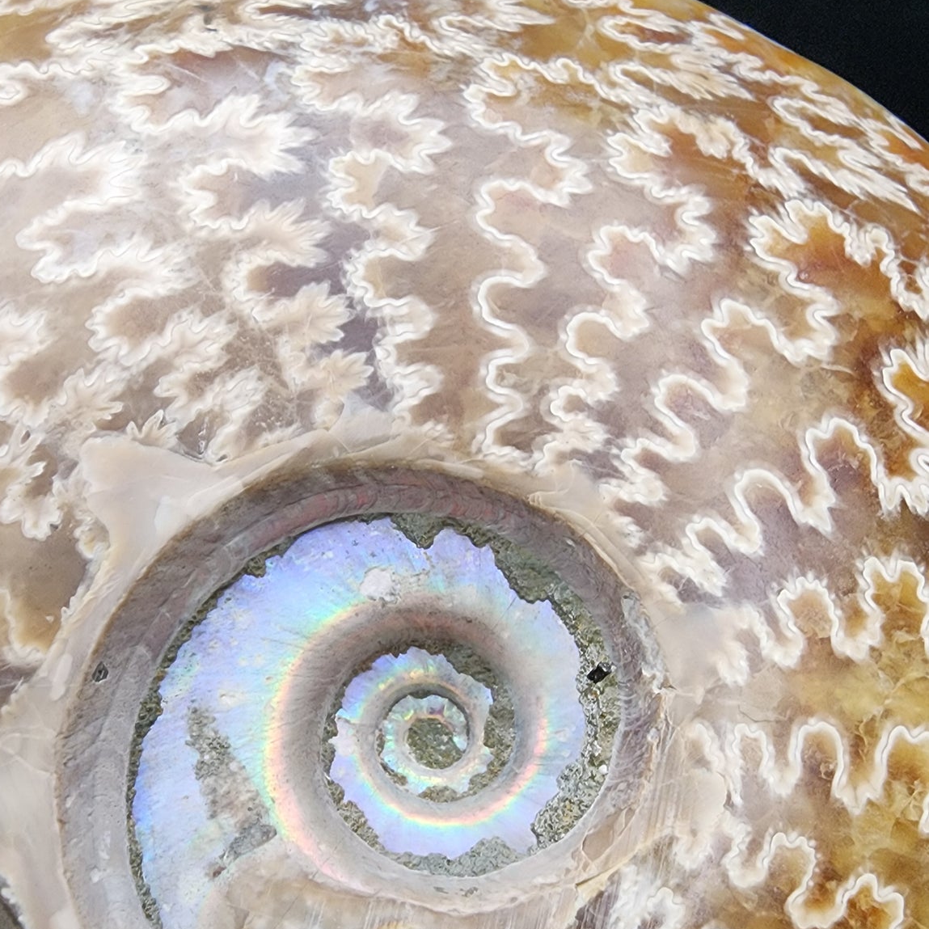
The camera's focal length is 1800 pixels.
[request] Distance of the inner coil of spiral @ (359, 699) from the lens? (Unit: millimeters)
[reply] Maybe 145 mm.
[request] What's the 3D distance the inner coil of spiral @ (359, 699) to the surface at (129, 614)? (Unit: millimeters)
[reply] Straight line: 20 mm.
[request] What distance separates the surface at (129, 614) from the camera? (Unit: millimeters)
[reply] The camera is 141 mm from the surface at (129, 614).
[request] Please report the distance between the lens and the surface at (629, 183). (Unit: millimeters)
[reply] Roughly 147 mm from the viewpoint.
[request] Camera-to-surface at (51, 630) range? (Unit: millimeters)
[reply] I'd say 139 mm.
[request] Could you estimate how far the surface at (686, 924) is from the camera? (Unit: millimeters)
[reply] I'd say 140 mm.
